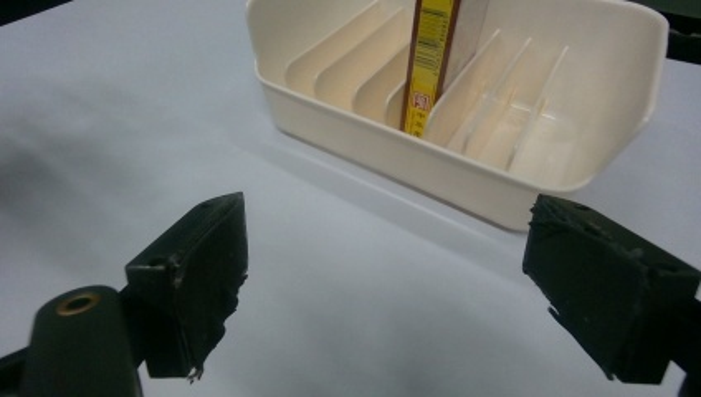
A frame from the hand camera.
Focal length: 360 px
the box near (430, 57) depth value	0.196 m
viewer distance to the spot at (197, 131)	0.291 m
the spot at (521, 316) observed depth	0.189 m
